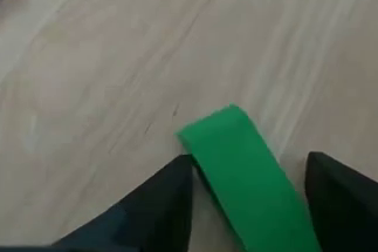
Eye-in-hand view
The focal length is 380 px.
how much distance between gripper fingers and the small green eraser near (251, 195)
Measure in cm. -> 0.8 centimetres, roughly.
